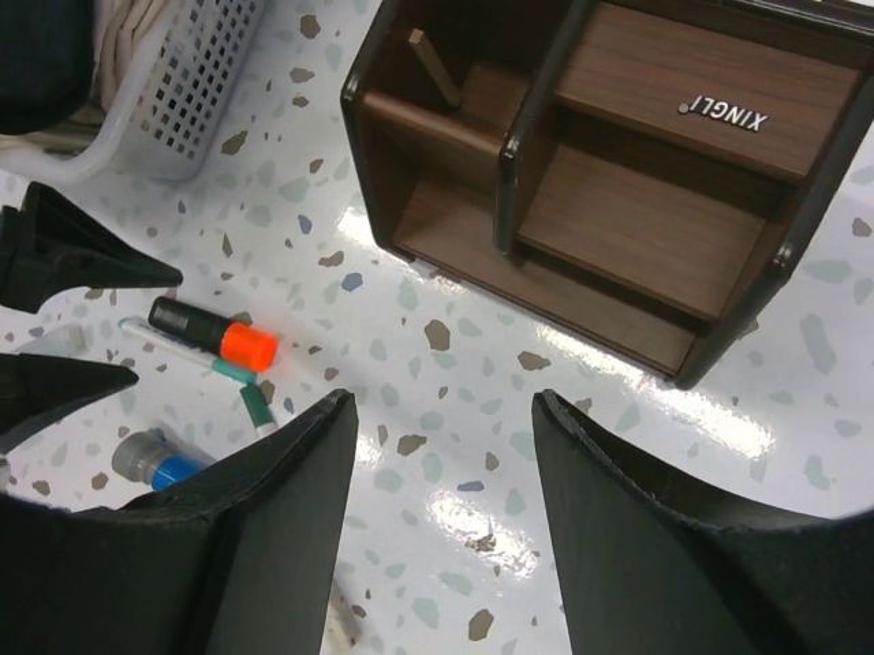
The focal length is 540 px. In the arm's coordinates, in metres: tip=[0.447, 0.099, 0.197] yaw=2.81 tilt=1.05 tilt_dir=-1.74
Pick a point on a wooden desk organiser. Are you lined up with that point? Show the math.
Wooden desk organiser: pixel (642, 217)
Spot straight below the gripper: (525, 410)
Gap right in the image ≈ 0.063 m
Gap up in the image ≈ 0.080 m
Image right, in the arm's axes = (cos(yaw), sin(yaw)) = (cos(2.81), sin(2.81)) = (-0.946, 0.326)
Image up, in the arm's axes = (-sin(yaw), cos(yaw)) = (-0.326, -0.946)
Move = gap right × image right + gap up × image up = 0.063 × (-0.946, 0.326) + 0.080 × (-0.326, -0.946) = (-0.086, -0.055) m
Goal = tip + move = (0.447, 0.099) + (-0.086, -0.055) = (0.361, 0.044) m
Length of the move = √((-0.086)² + (-0.055)²) = 0.102 m
Lined up (within 0.02 m)? 0.102 ≥ 0.02, so no
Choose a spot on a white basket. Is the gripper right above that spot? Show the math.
White basket: pixel (159, 128)
Spot straight below the gripper: (525, 410)
Gap right in the image ≈ -0.219 m
Gap up in the image ≈ 0.175 m
Image right, in the arm's axes = (cos(yaw), sin(yaw)) = (cos(2.81), sin(2.81)) = (-0.946, 0.326)
Image up, in the arm's axes = (-sin(yaw), cos(yaw)) = (-0.326, -0.946)
Move = gap right × image right + gap up × image up = -0.219 × (-0.946, 0.326) + 0.175 × (-0.326, -0.946) = (0.150, -0.237) m
Goal = tip + move = (0.447, 0.099) + (0.150, -0.237) = (0.597, -0.138) m
Length of the move = √(0.150² + (-0.237)²) = 0.280 m
Lined up (within 0.02 m)? 0.280 ≥ 0.02, so no
